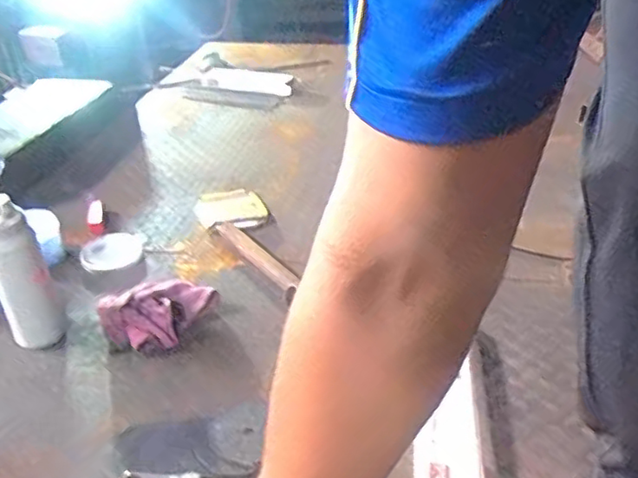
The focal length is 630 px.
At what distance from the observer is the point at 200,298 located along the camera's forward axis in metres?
1.078

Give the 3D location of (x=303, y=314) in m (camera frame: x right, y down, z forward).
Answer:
(-0.008, 0.039, 0.325)

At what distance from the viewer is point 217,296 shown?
108.8 cm

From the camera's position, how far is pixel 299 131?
5.744 ft

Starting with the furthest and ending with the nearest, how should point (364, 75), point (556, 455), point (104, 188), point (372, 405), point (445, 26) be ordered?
point (104, 188)
point (556, 455)
point (372, 405)
point (364, 75)
point (445, 26)

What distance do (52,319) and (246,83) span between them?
4.534 feet

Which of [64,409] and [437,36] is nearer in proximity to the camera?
[437,36]

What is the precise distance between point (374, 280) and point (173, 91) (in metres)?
1.981

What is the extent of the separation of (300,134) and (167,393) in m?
0.973

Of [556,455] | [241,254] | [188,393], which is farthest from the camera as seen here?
[241,254]

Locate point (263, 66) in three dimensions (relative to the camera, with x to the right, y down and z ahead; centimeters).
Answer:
(-21.2, -65.2, 236.2)

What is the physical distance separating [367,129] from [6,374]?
35.61 inches

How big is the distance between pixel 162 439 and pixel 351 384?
624 millimetres

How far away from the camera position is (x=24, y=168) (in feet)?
4.718

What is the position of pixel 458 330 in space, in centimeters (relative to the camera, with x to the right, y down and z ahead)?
(6.9, 4.5, 31.4)

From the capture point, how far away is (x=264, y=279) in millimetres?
1154

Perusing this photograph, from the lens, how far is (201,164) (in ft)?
5.319

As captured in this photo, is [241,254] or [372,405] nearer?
[372,405]

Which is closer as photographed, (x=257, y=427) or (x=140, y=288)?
(x=257, y=427)

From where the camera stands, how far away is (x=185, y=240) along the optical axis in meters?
1.319

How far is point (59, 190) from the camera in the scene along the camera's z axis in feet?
5.009

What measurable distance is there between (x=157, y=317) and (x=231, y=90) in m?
1.322

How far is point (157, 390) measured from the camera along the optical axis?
94.1 cm
